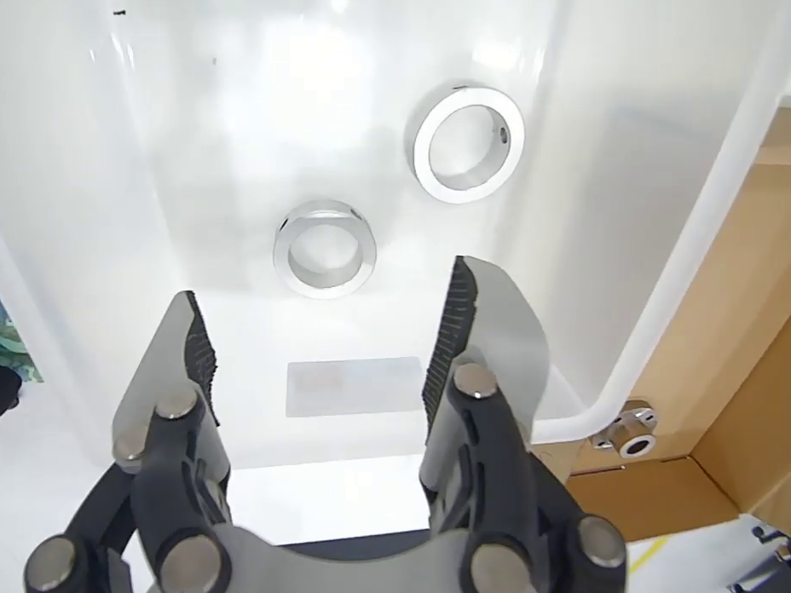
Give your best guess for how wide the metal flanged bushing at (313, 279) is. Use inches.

About 1.9 inches.

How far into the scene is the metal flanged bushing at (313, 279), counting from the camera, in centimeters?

21.5 centimeters from the camera.

